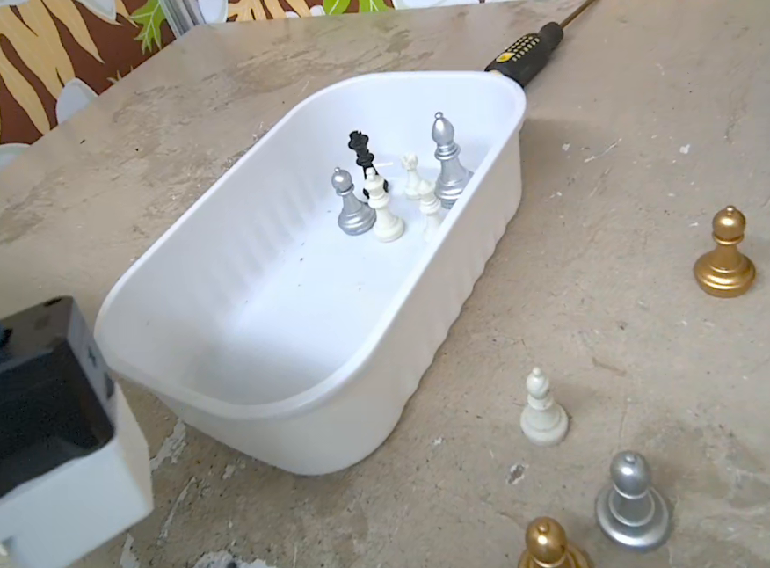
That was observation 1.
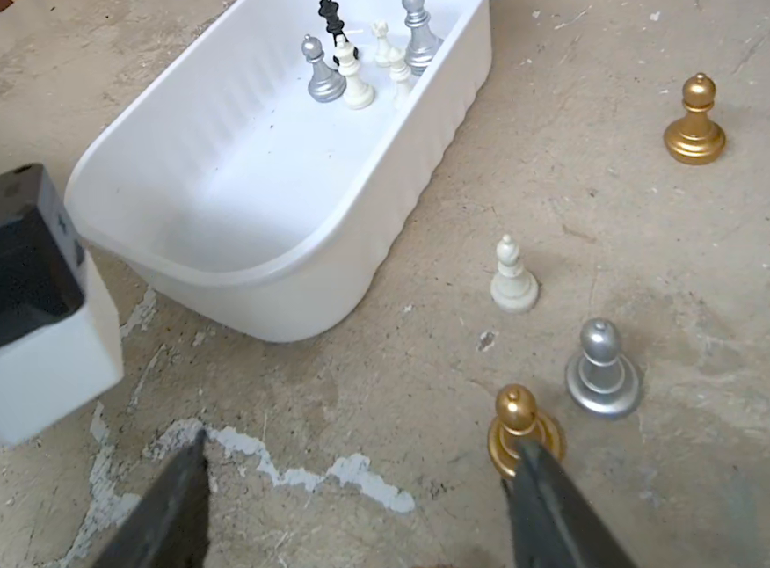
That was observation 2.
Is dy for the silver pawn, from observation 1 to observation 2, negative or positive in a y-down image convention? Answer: negative
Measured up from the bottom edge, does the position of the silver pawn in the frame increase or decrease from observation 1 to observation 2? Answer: increase
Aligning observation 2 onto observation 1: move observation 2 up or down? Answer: down
